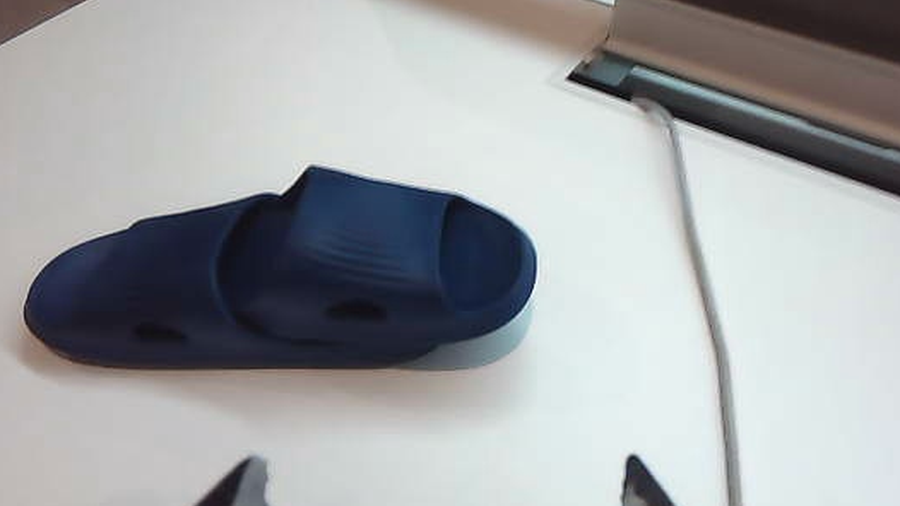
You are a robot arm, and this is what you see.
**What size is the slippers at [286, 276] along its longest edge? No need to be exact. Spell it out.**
Three hundred thirty-six millimetres

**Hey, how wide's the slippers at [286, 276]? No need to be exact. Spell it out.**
One hundred fifteen millimetres

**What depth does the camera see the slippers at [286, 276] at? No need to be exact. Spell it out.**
Four hundred forty-seven millimetres

